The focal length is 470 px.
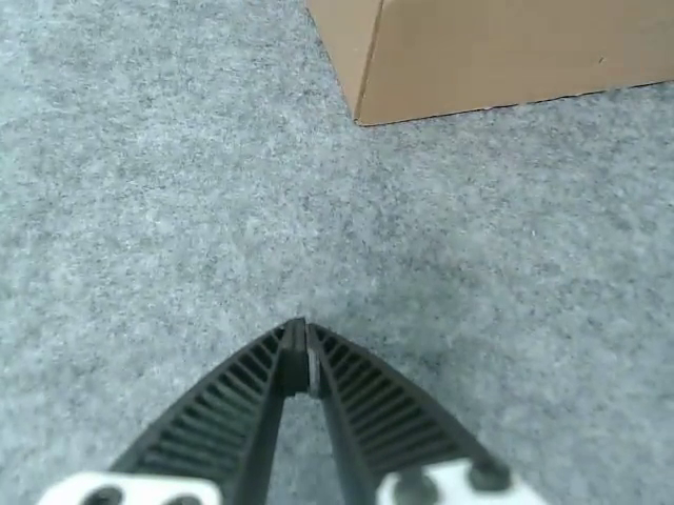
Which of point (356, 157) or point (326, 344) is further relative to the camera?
point (356, 157)

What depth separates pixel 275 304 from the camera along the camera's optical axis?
173 mm

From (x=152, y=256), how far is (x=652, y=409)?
0.626 ft

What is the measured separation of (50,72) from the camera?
0.207 m

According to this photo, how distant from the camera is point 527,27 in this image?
0.192 m

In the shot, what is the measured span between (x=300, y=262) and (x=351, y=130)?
0.070 metres

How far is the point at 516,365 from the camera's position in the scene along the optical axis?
174 mm

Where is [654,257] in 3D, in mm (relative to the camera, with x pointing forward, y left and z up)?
(203, -136, -2)

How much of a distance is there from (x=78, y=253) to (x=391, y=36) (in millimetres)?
138

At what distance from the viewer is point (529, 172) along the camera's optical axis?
216mm

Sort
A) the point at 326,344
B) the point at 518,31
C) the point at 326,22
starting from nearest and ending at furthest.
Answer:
the point at 326,344 → the point at 518,31 → the point at 326,22

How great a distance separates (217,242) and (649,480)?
0.569 feet

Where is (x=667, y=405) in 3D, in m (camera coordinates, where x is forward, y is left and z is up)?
(0.174, -0.122, -0.056)

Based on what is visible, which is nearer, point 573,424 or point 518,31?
point 573,424

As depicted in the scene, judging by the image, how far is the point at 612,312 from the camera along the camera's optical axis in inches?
7.43

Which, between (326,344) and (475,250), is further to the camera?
(475,250)

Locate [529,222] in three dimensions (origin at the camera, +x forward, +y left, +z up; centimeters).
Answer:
(20.3, -8.2, 1.3)

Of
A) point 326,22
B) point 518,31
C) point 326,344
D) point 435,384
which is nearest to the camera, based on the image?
point 326,344

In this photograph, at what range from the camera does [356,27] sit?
18.7 cm

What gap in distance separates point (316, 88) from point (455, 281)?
0.364 ft

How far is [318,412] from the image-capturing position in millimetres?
158

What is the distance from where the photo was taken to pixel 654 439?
0.551 ft

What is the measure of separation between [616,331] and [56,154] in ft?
0.755
